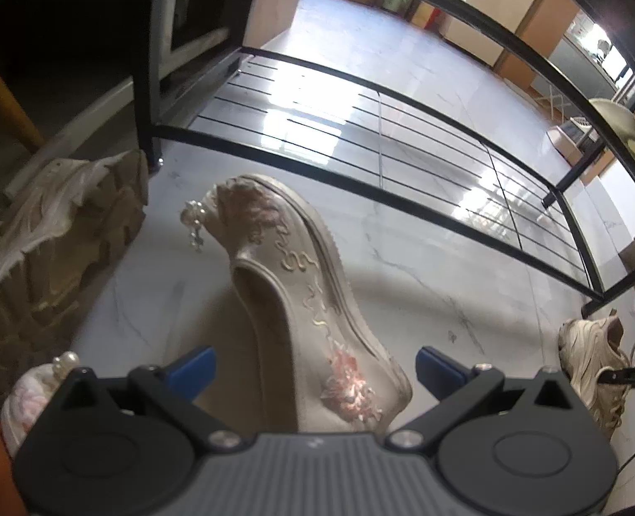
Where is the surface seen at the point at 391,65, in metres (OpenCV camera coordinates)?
(0.226, -0.592, 0.794)

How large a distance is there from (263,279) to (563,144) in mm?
1603

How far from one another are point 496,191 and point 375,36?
93.4 centimetres

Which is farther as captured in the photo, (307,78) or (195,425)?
(307,78)

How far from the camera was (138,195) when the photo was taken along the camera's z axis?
0.244 metres

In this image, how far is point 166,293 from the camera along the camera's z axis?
24.0cm

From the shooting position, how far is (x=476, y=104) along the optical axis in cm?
88.2

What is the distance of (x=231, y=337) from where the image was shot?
23.8 centimetres

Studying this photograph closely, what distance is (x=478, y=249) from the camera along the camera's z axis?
1.309ft

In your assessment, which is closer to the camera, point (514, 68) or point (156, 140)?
point (156, 140)

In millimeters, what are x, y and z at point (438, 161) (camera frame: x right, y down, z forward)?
(215, -174, 502)

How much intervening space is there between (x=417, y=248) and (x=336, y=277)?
17.9 cm

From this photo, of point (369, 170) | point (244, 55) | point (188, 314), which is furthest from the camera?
point (244, 55)

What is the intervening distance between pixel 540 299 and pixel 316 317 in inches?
16.17

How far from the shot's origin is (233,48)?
1.380 ft

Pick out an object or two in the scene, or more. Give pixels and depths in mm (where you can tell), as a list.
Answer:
- black metal shoe rack [378,197]: 319 mm
- white marble floor [429,283]: 334 mm
- pearl tassel [195,215]: 205 mm
- cream lace-up sneaker [591,362]
- lugged sole [58,246]: 154 mm

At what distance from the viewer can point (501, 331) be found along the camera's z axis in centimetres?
33.1

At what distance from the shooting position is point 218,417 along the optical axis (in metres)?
0.200
